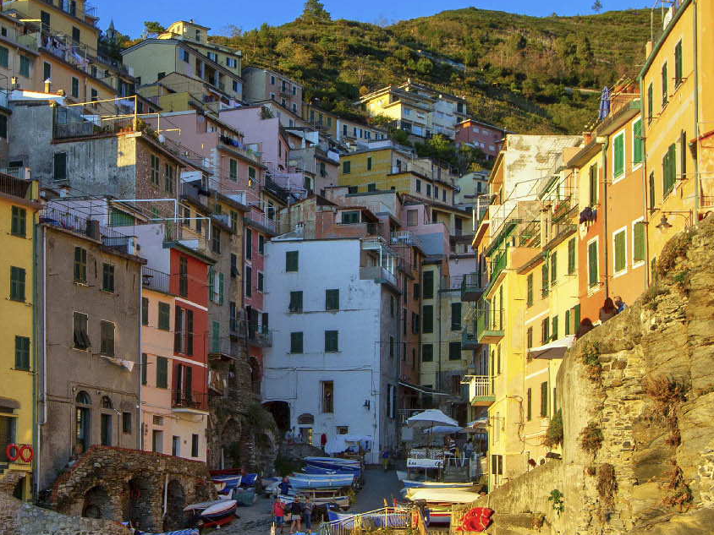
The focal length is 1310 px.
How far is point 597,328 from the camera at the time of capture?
32700mm

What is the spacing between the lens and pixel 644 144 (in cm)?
4215

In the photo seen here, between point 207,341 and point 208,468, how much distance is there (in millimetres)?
6992

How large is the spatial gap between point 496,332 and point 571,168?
13.3 metres

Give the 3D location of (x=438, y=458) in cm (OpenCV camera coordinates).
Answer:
(445, 1050, 7188)

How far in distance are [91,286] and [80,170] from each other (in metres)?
14.8

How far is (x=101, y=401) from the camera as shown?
186 feet

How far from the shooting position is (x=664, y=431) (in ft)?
90.2

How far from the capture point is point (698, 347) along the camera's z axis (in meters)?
26.1

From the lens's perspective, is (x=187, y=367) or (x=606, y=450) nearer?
(x=606, y=450)

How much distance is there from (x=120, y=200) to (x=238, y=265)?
13.6 m

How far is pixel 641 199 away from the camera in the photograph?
41.8 metres

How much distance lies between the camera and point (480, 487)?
56797 millimetres

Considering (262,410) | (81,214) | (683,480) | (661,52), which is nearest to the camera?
(683,480)

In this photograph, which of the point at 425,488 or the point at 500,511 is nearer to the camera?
the point at 500,511

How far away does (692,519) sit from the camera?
2431 cm

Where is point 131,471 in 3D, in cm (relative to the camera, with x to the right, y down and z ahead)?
(-965, 873, 5517)

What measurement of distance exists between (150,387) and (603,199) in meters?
25.1

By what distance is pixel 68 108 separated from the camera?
72472 millimetres

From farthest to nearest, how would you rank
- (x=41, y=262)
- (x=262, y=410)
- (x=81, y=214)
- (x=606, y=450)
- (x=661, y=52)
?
(x=262, y=410) → (x=81, y=214) → (x=41, y=262) → (x=661, y=52) → (x=606, y=450)

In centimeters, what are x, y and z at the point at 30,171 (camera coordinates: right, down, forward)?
(-1781, -526, 7021)

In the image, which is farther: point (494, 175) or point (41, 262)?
point (494, 175)

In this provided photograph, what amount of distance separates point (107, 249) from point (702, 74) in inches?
1201
